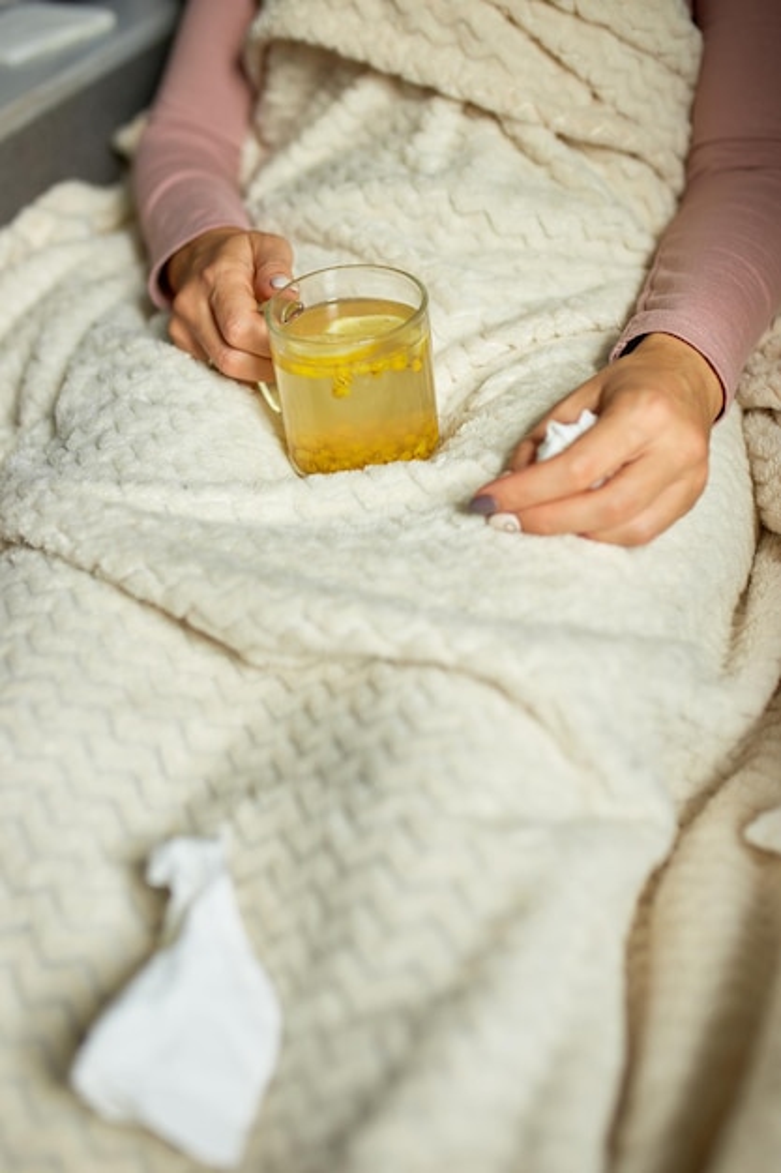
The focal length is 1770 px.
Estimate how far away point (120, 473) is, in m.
0.906
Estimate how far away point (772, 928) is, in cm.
78.2
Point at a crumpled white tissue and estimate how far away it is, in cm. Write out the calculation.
Position in the image: (188, 1018)
Edge pixels: (176, 1145), (206, 842)
Span in pixels = sqrt((206 - 176)^2 + (1145 - 842)^2) = 304 px
Real span ≈ 12.1 cm
Distance = focal length * real span / span in pixels = 1770 * 12.1 / 304 = 70.5 cm
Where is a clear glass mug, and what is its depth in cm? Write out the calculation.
Position in the image: (353, 368)
Edge pixels: (343, 265), (360, 467)
Span in pixels = sqrt((360 - 343)^2 + (467 - 265)^2) = 203 px
Real span ≈ 10.2 cm
Distance = focal length * real span / span in pixels = 1770 * 10.2 / 203 = 88.9 cm
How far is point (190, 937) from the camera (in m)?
0.722
